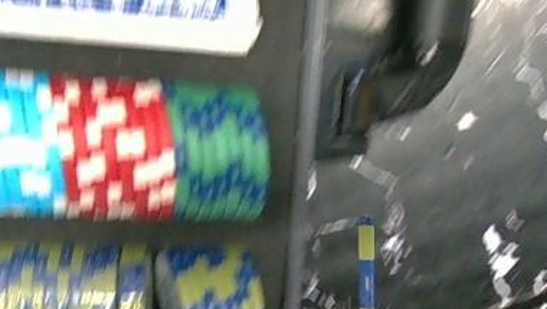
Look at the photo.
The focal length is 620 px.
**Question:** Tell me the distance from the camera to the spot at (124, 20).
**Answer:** 0.17 m.

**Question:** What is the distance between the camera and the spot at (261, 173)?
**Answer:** 0.17 m.

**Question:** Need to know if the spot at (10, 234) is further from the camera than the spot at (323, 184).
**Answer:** No.

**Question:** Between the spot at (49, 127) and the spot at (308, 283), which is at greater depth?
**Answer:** The spot at (308, 283).

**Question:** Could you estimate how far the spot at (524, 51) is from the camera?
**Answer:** 0.23 m.

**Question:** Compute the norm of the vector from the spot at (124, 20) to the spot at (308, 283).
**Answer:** 0.14 m.

